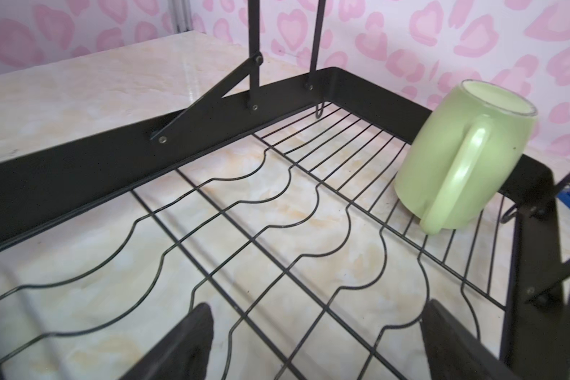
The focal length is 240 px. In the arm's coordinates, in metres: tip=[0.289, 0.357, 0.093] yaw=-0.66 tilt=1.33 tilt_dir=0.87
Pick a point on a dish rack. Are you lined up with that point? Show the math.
Dish rack: pixel (34, 190)
Spot straight below the gripper: (294, 374)
Offset right in the image ≈ -0.170 m
Offset up in the image ≈ 0.072 m
Image right, in the arm's axes = (cos(yaw), sin(yaw)) = (cos(-0.66), sin(-0.66)) = (0.790, -0.613)
Image up, in the arm's axes = (-sin(yaw), cos(yaw)) = (0.613, 0.790)
Move = offset right × image right + offset up × image up = -0.170 × (0.790, -0.613) + 0.072 × (0.613, 0.790) = (-0.090, 0.161) m
New position = tip + move = (0.289, 0.357) + (-0.090, 0.161) = (0.199, 0.518) m
Length of the move = √((-0.090)² + 0.161²) = 0.184 m
Lined up (within 0.02 m)? 0.184 ≥ 0.02, so no
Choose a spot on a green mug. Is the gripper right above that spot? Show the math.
Green mug: pixel (472, 138)
Spot straight below the gripper: (294, 374)
Offset right in the image ≈ 0.110 m
Offset up in the image ≈ 0.106 m
Image right, in the arm's axes = (cos(yaw), sin(yaw)) = (cos(-0.66), sin(-0.66)) = (0.790, -0.613)
Image up, in the arm's axes = (-sin(yaw), cos(yaw)) = (0.613, 0.790)
Move = offset right × image right + offset up × image up = 0.110 × (0.790, -0.613) + 0.106 × (0.613, 0.790) = (0.152, 0.016) m
New position = tip + move = (0.289, 0.357) + (0.152, 0.016) = (0.441, 0.373) m
Length of the move = √(0.152² + 0.016²) = 0.153 m
Lined up (within 0.02 m)? 0.153 ≥ 0.02, so no
